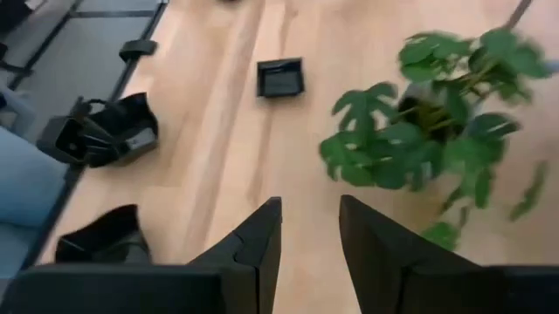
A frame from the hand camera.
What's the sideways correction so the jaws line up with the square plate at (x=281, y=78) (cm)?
Maybe 1.0 centimetres to the left.
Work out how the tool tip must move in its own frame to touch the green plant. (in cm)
12.1 centimetres to the right, 0.1 centimetres up and 13.7 centimetres forward to reach the green plant.
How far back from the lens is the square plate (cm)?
I'd estimate 37.8 centimetres.
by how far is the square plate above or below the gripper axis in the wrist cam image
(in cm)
It's 2.3 centimetres up.
